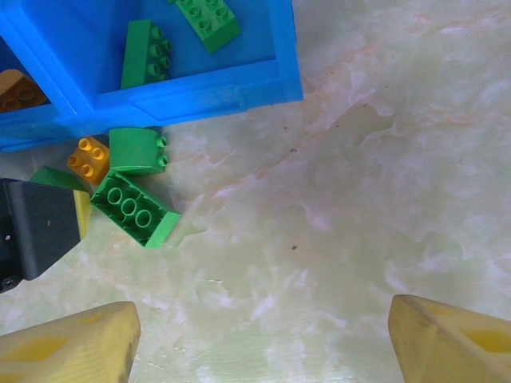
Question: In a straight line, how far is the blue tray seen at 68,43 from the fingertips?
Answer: The fingertips are 0.204 m from the blue tray.

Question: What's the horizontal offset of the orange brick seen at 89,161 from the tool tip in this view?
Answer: My estimate is 0.138 m left.

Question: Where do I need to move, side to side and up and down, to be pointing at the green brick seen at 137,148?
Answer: Shift 0.093 m left and 0.004 m up.

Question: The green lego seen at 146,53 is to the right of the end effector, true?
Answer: nope

